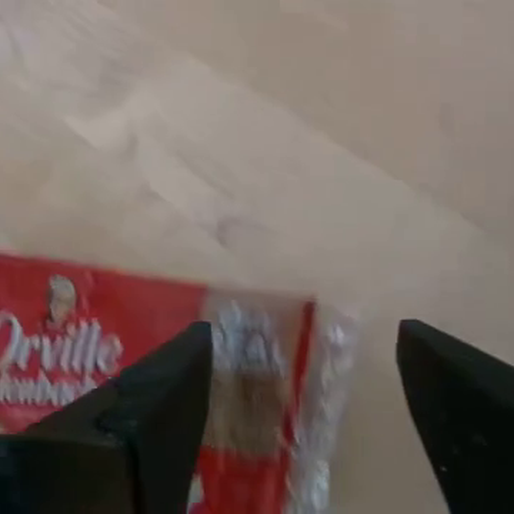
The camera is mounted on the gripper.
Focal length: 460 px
**Must the jaws be moved left so they line up with the top red popcorn packet seen at (7,330)? (Y/N)**
Y

**How much reach is still needed along the approach axis to get level with the top red popcorn packet seen at (7,330)?**
~31 mm

